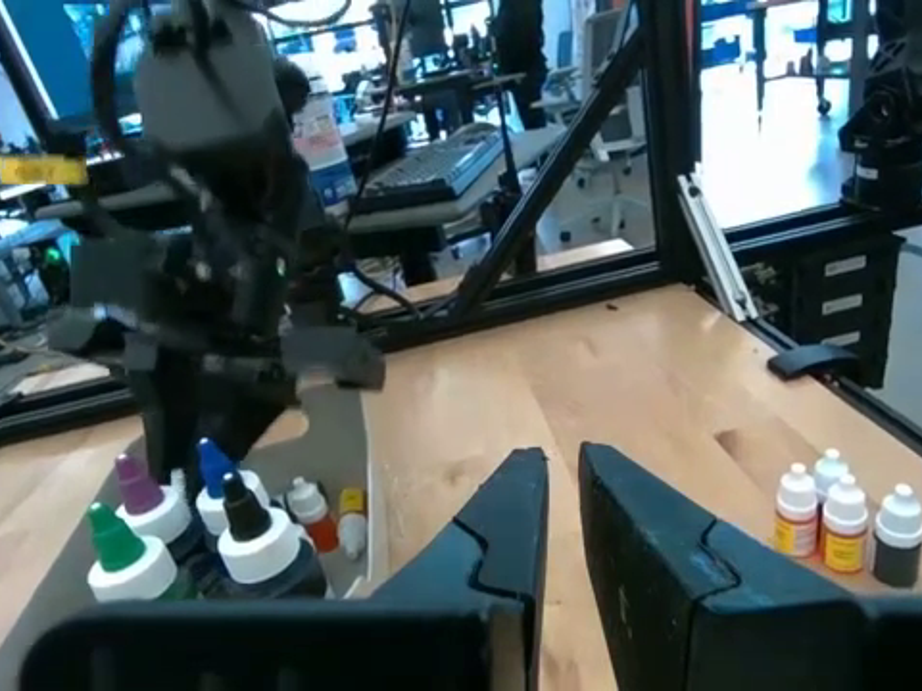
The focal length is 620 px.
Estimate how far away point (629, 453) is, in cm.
39.4
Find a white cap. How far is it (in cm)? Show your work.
Location: (901, 521)
Endpoints: (899, 484), (899, 548)
Size in pixels = 548 - 484 = 64 px
Real size ~ 2.8 cm
Distance = focal length * real size / size in pixels = 620 * 2.8 / 64 = 27.1 cm
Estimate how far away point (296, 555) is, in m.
0.238
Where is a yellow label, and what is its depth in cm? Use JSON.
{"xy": [842, 546], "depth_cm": 27.9}
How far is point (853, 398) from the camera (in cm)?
40.4
